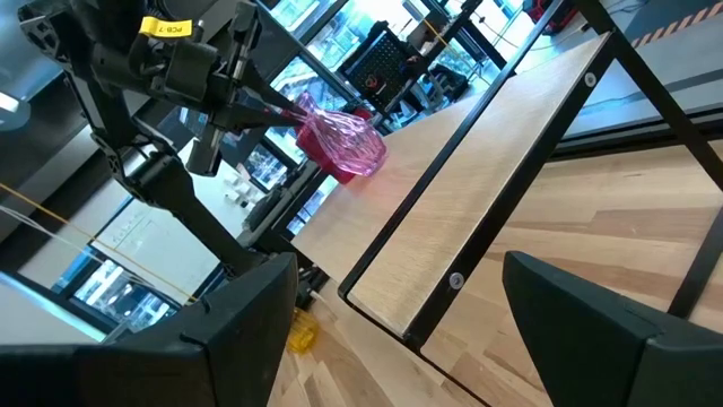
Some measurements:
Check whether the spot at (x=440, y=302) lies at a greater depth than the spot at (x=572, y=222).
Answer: No.
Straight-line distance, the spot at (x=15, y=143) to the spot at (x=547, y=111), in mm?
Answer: Around 3578 mm.
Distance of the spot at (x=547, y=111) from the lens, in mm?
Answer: Around 197 mm.
